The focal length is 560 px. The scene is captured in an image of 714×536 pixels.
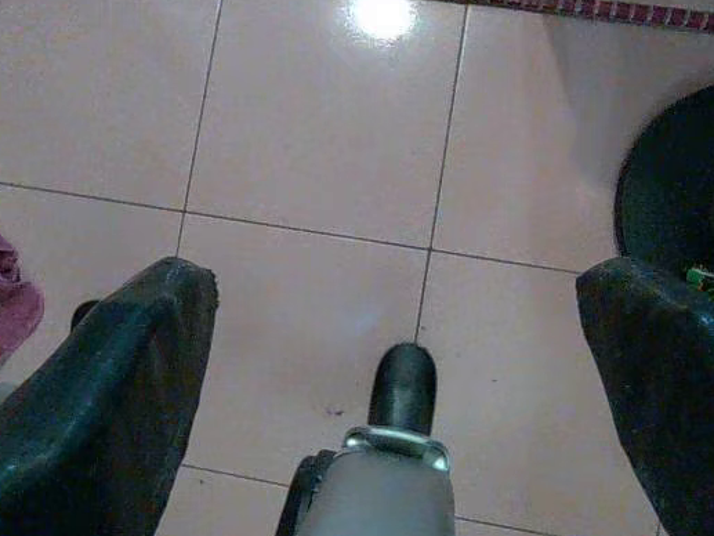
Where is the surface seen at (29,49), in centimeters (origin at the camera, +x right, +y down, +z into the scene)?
(-42.7, -28.5, 70.3)

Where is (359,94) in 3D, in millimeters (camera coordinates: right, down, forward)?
(3, -211, 665)

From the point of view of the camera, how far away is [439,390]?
663 mm

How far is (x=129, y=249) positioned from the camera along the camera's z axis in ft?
2.293

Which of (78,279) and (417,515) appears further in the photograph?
(78,279)

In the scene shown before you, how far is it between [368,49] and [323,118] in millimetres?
100

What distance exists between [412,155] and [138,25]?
38.8 centimetres

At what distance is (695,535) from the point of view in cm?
7.2

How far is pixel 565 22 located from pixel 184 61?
0.468 metres

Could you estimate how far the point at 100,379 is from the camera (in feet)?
0.206

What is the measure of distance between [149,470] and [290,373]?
2.009ft

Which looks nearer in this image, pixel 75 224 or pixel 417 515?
pixel 417 515

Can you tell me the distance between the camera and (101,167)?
0.697 meters

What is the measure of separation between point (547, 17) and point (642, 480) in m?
0.673

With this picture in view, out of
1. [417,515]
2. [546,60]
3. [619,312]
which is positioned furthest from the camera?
[546,60]

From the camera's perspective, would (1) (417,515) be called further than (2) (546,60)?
No

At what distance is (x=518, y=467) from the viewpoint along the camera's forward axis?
0.655 metres

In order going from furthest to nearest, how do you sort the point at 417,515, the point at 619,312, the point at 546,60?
the point at 546,60 → the point at 417,515 → the point at 619,312

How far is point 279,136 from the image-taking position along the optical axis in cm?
67.3

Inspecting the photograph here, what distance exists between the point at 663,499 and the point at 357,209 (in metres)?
0.603

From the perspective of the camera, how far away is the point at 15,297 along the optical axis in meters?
0.707

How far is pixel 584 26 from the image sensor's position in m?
0.639

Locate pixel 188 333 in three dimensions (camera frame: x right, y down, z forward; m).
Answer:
(-0.026, 0.010, 0.085)
